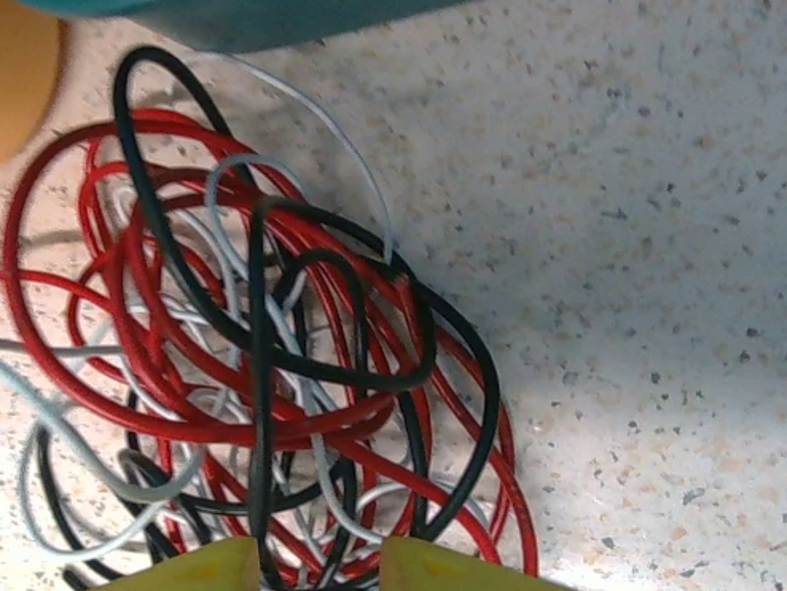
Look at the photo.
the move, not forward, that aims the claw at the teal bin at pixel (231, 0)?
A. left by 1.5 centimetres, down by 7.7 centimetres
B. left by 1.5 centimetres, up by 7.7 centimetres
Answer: B. left by 1.5 centimetres, up by 7.7 centimetres
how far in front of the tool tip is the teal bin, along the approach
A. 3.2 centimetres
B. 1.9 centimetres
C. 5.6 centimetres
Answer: C. 5.6 centimetres
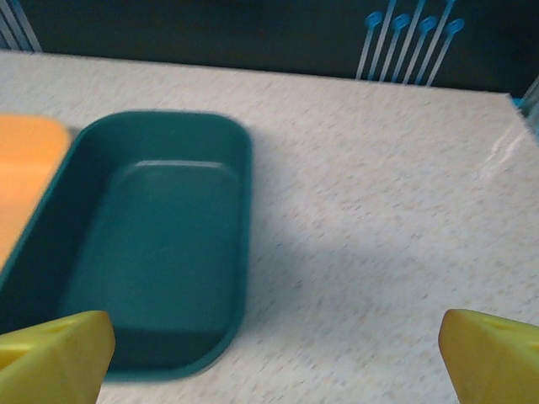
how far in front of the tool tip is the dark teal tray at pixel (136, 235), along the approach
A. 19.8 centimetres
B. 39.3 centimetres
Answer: A. 19.8 centimetres
